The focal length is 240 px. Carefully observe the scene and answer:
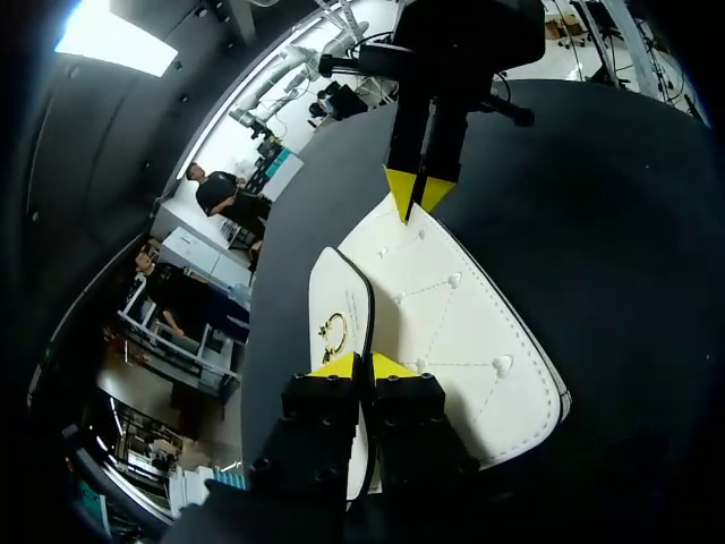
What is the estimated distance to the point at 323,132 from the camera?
1743mm

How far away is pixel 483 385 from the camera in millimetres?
75

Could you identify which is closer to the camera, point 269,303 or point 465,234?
point 465,234

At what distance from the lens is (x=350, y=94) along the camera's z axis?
3524 millimetres

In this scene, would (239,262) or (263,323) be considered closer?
(263,323)

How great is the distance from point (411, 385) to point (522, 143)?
0.241 meters

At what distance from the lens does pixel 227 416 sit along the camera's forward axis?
2.546 meters

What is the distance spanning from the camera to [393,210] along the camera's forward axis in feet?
0.595

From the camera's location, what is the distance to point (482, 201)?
188mm

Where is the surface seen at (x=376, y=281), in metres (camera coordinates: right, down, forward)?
(0.010, 0.008, 0.164)

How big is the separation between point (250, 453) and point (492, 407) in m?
0.358

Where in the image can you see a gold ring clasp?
(332, 332)

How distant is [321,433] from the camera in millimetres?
61

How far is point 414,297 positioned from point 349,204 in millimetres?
311

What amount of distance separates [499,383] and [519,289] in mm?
84

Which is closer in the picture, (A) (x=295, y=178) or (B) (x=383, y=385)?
(B) (x=383, y=385)

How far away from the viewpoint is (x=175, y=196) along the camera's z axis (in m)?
4.351

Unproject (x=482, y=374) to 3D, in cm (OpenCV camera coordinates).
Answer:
(4.6, 4.0, 7.7)
